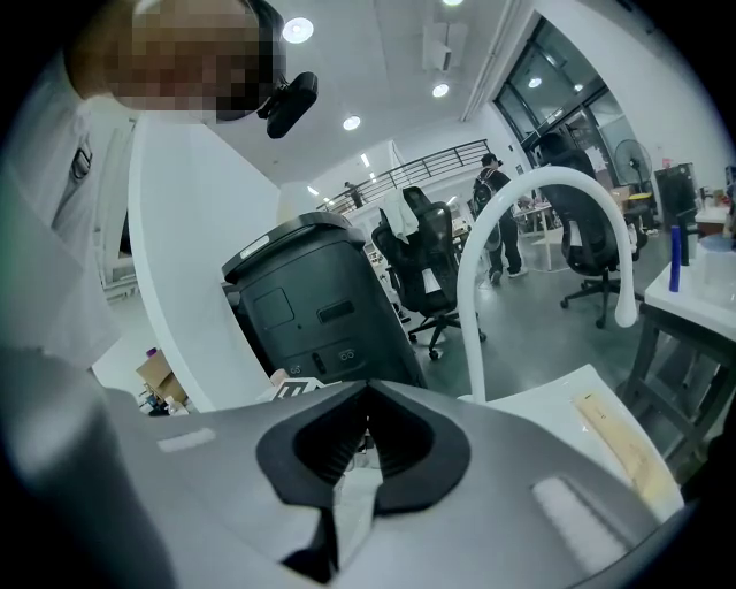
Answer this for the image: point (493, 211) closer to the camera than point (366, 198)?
yes
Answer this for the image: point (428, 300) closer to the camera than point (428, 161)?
yes
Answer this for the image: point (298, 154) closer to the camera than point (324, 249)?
no
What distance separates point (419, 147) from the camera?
15.1 feet
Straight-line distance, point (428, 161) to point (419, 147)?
1.9 feet
